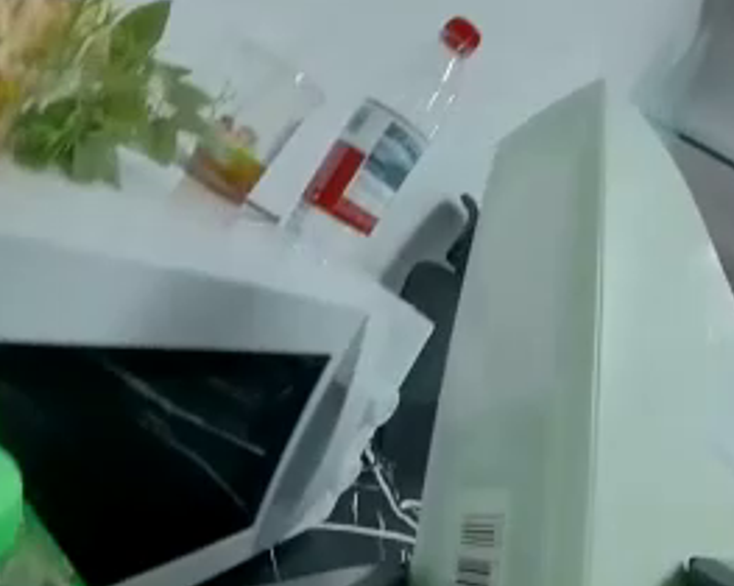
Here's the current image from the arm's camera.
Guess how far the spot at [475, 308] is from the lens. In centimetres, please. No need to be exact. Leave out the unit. 10
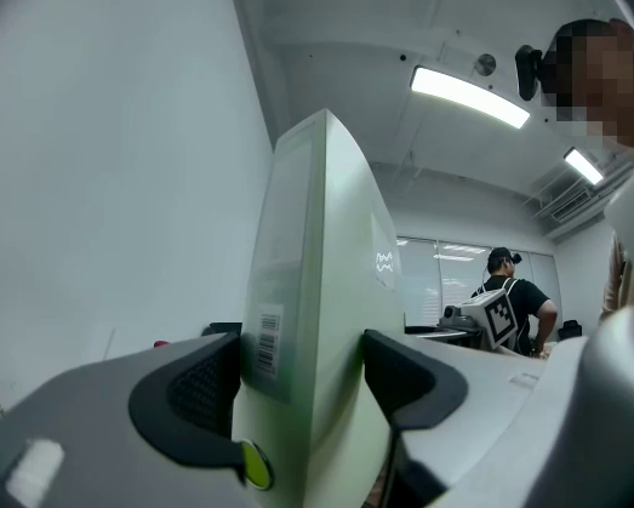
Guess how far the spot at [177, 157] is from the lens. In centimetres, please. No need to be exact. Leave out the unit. 48
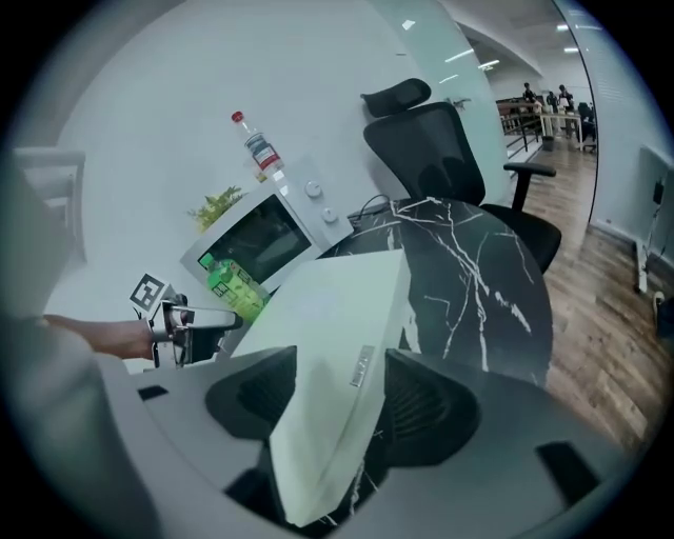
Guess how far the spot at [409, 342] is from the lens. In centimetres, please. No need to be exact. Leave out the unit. 18
